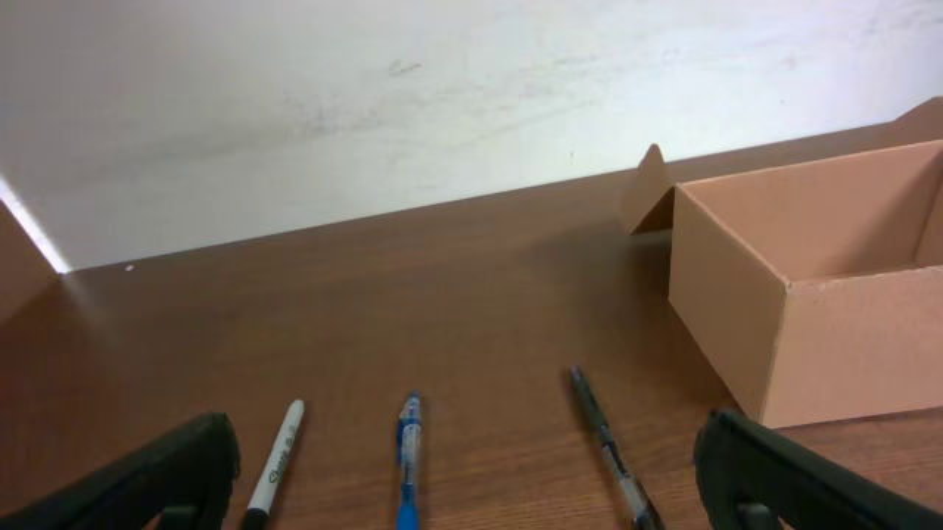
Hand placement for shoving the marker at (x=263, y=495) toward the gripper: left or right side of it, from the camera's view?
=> Left.
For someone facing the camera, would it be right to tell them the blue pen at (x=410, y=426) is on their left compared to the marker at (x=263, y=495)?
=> Yes.
